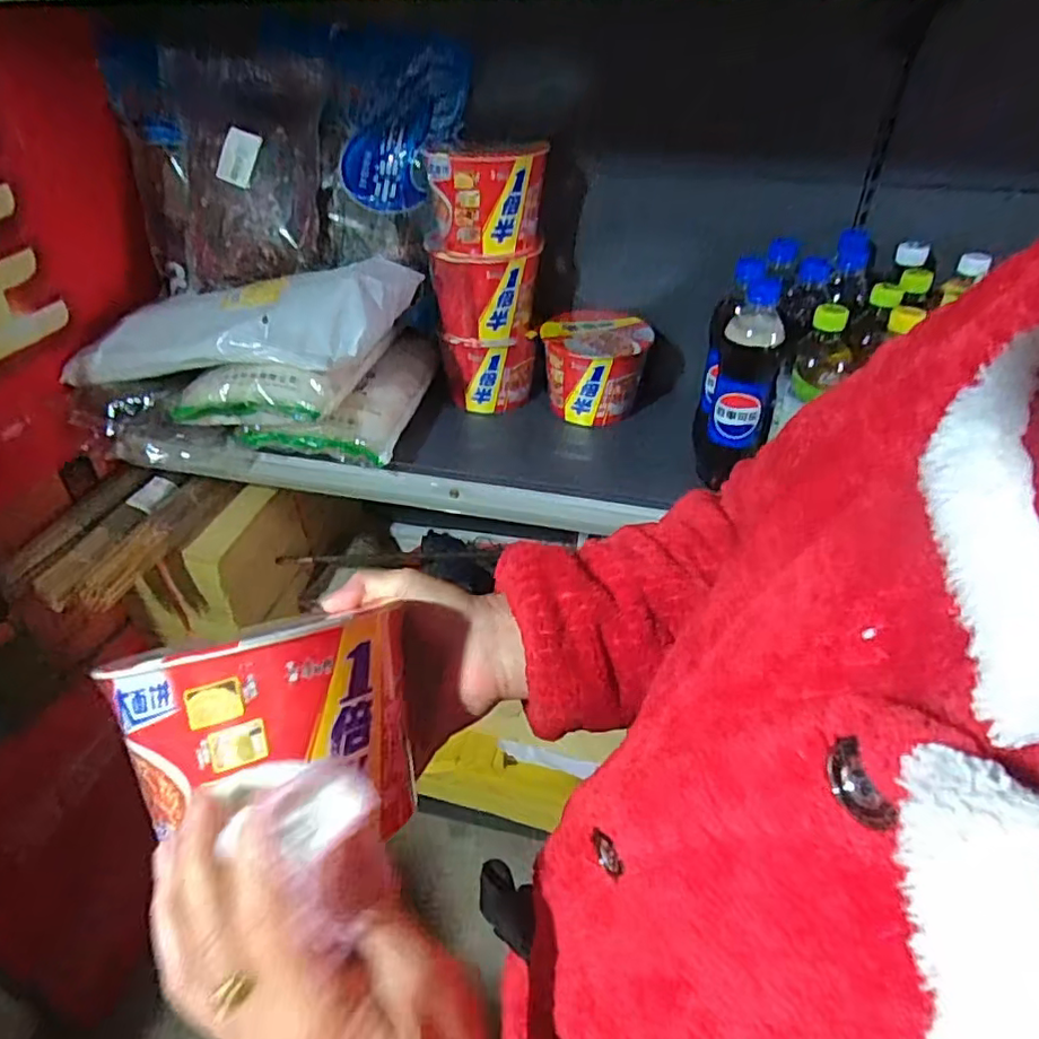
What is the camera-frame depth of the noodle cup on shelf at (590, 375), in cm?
90.1
